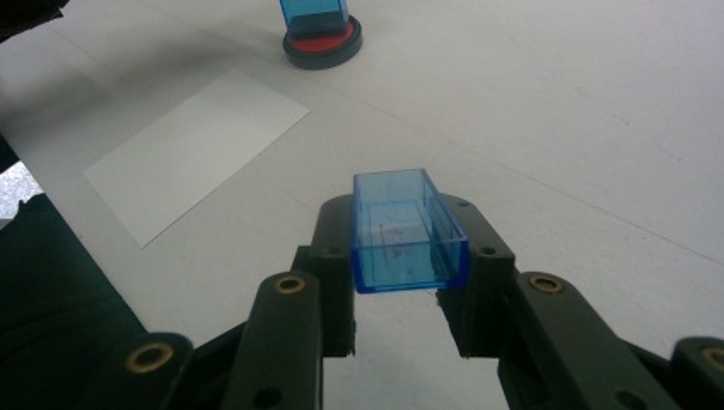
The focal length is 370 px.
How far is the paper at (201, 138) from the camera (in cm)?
27.4
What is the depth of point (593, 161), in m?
0.21
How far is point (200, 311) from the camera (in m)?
0.20
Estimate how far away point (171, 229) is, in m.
0.23
